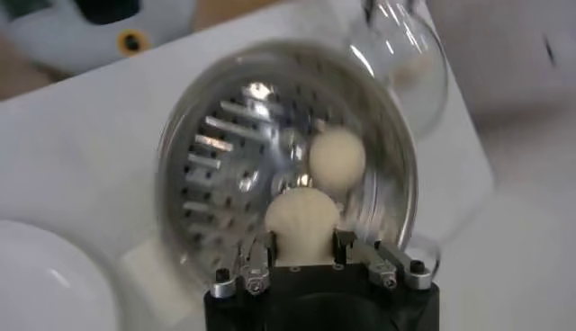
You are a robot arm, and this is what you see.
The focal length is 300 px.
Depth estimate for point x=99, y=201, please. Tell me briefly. Depth: 422 mm.
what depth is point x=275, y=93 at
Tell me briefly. 363 mm or so.
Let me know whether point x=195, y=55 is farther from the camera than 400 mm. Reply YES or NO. YES
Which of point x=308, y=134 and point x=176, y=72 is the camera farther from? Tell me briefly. Farther: point x=176, y=72
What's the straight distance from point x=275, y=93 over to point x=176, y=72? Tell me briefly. Approximately 202 mm.
